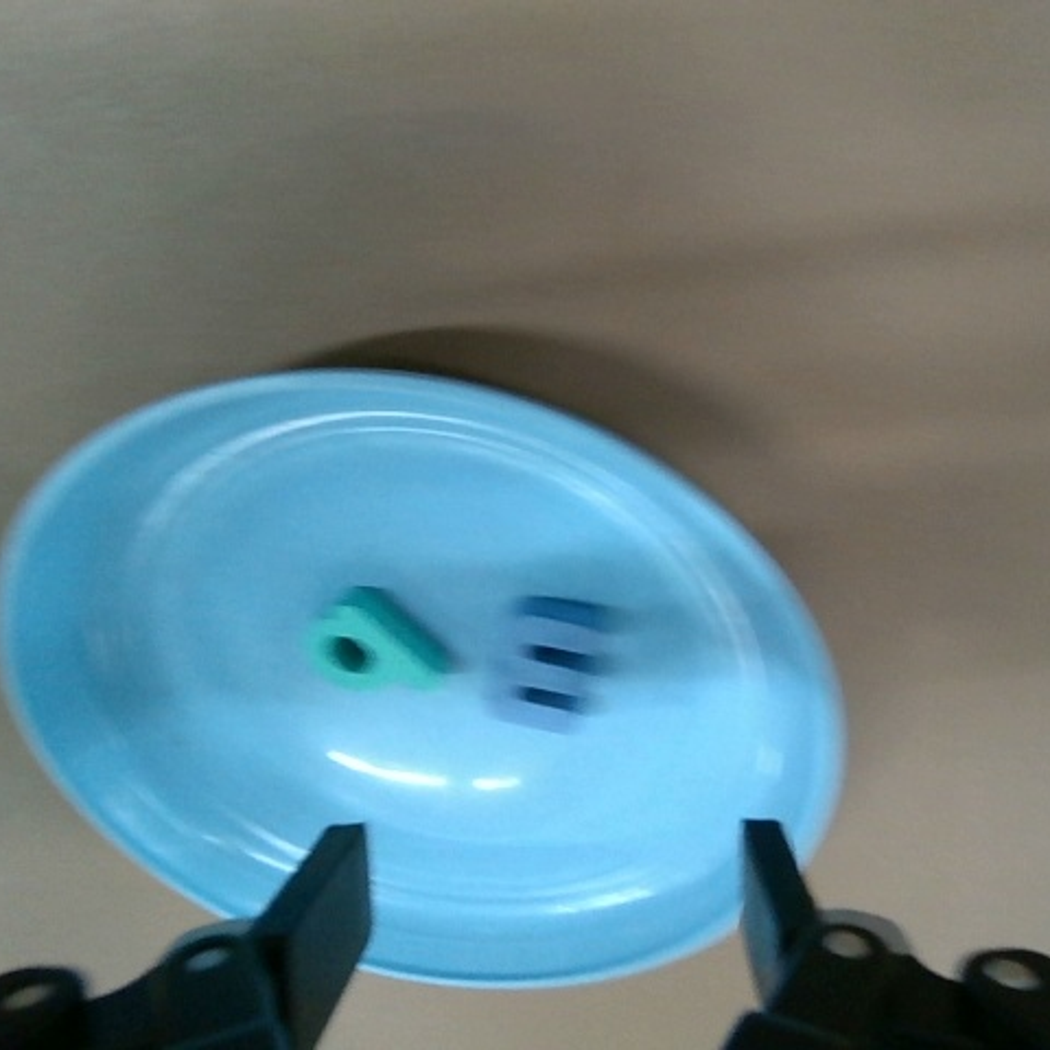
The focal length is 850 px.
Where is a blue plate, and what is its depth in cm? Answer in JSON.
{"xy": [556, 825], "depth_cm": 24.4}
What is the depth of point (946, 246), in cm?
15.6
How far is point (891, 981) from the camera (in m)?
0.11
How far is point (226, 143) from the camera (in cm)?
15.6
